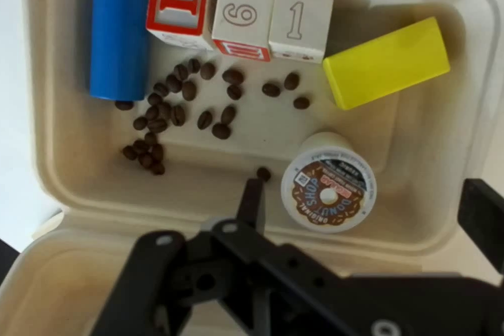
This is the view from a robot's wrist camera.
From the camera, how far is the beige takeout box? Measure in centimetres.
20.0 cm.
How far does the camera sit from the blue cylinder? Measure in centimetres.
20.2 cm.
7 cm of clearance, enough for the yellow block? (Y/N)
Y.
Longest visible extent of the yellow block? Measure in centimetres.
6.3 cm.
